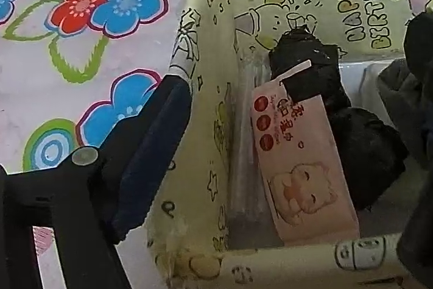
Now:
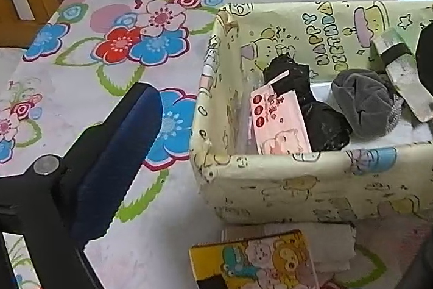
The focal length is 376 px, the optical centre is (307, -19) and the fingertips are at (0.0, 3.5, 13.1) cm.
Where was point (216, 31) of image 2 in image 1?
[194, 0]
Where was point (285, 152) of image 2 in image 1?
[309, 199]
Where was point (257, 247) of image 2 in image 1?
out of view
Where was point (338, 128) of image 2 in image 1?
[390, 158]
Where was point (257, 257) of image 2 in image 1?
out of view
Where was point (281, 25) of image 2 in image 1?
out of view
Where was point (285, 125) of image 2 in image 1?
[307, 153]
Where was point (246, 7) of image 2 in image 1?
out of view
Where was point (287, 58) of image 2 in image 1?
[305, 34]
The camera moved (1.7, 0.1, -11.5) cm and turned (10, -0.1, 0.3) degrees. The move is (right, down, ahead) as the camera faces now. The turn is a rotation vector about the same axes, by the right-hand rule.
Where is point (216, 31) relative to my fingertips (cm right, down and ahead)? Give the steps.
Same point in image 1: (194, 0)
Lens distortion: small
Corrected for the turn = (194, 0) rotated by (-10, 0.1, -0.3) degrees = (192, 68)
Shift in y = 68 - 31 = 37 px
Pixels from centre = 68 - (-19) = 87 px
Depth = (focal length * move down - pixels from centre * move ahead) / shift = (376 * 0.1 - 87 * (-11.5)) / 37 = (37.6 - (-1000.5)) / 37 = 1038.1 / 37 = 28.1 cm
Right of the camera ≈ -7.0 cm
Down from the camera ≈ 3.8 cm
Offset = (right, down, depth) - fingertips = (-7.0, 3.8, 28.1) - (0.0, 3.5, 13.1) = (-7.0, 0.3, 15.0) cm
If I closed now, would that point be between the fingertips? no
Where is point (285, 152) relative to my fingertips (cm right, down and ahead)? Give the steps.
Same point in image 1: (309, 199)
Lens distortion: large, but it mostly cancels out here
Corrected for the turn = (309, 199) rotated by (-10, 0.1, -0.3) degrees = (311, 298)
Shift in y = 298 - 152 = 146 px
Pixels from centre = 298 - (-19) = 317 px
Depth = (focal length * move down - pixels from centre * move ahead) / shift = (376 * 0.1 - 317 * (-11.5)) / 146 = (37.6 - (-3645.5)) / 146 = 3683.1 / 146 = 25.2 cm
Right of the camera ≈ -1.6 cm
Down from the camera ≈ 12.4 cm
Offset = (right, down, depth) - fingertips = (-1.6, 12.4, 25.2) - (0.0, 3.5, 13.1) = (-1.6, 8.9, 12.1) cm
If I closed now, would that point be between the fingertips? no
